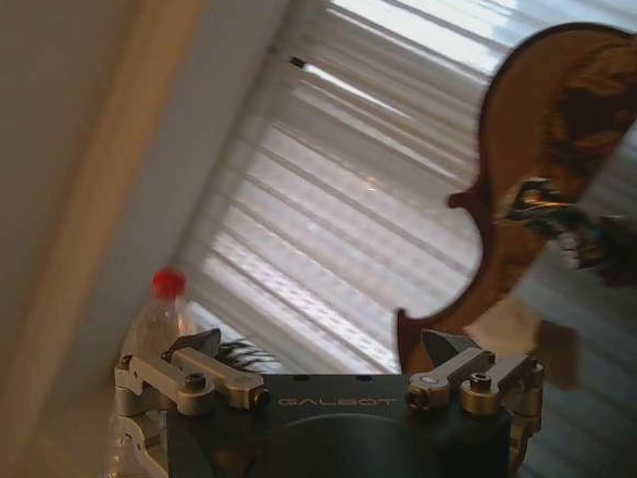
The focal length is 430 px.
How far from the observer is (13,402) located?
93.21 inches

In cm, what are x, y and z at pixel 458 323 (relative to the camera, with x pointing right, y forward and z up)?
(55.7, 171.8, -33.8)

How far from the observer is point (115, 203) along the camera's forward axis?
6.588 feet

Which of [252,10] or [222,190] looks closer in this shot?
[252,10]

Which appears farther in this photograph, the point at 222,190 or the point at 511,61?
the point at 222,190

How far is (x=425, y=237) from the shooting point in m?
2.455

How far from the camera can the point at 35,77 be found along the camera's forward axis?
154.6cm

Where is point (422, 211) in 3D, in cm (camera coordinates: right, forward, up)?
(59.0, 244.9, 15.7)

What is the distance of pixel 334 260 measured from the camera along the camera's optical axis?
8.664 feet

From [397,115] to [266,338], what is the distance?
164.3 cm

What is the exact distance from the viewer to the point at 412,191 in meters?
2.456

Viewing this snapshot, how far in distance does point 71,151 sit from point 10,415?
1666mm

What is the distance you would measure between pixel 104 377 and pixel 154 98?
1.977 m

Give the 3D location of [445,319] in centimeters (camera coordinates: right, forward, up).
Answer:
(53.9, 183.3, -34.7)

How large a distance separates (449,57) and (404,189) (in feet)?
2.479

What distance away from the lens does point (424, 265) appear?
247.2cm

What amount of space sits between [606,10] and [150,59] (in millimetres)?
2156

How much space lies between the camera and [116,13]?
1.705 m

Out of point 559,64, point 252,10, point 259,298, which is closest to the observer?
point 559,64

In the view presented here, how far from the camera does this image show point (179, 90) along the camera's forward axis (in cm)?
193.4

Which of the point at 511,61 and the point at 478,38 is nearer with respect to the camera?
the point at 511,61

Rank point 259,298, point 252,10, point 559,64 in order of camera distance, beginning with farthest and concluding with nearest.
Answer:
point 259,298, point 252,10, point 559,64

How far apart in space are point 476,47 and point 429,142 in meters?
0.546
